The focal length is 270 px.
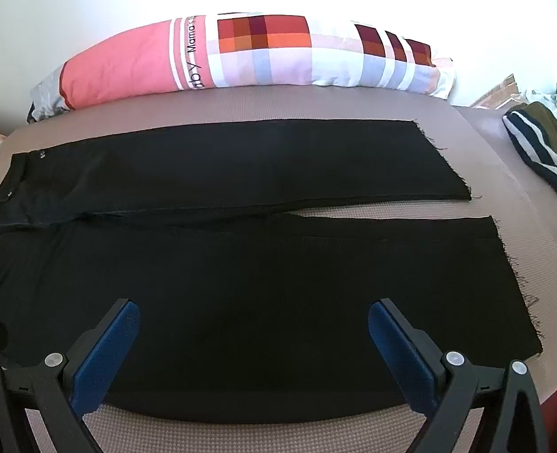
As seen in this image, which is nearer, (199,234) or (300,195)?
(199,234)

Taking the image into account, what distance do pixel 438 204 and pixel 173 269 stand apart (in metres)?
0.322

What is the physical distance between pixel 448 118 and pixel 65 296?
2.337ft

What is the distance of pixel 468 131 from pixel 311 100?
0.346 m

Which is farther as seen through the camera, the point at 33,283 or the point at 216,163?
the point at 216,163

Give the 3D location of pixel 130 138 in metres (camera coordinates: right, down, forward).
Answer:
(-0.230, -0.138, 0.368)

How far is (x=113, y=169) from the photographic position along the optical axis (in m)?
0.310

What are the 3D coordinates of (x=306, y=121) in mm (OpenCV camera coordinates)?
(47, -165, 408)

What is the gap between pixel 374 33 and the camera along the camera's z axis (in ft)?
1.429

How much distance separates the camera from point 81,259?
233 mm

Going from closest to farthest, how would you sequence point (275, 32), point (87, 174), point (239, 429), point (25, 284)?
point (239, 429), point (25, 284), point (87, 174), point (275, 32)

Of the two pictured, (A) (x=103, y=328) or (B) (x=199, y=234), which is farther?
(B) (x=199, y=234)

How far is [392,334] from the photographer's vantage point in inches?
3.48

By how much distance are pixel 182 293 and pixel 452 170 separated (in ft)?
1.313

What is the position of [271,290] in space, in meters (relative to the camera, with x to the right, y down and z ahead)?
(-0.005, 0.055, 0.229)

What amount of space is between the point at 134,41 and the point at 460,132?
691 millimetres

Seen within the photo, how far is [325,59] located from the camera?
0.444 metres

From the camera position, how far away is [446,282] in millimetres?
236

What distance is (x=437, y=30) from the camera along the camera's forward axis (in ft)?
1.519

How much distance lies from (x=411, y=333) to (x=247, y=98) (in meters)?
0.482

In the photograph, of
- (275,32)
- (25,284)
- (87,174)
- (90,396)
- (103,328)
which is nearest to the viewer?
(90,396)

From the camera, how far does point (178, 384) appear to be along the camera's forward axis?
0.171 meters

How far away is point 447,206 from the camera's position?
1.010 feet
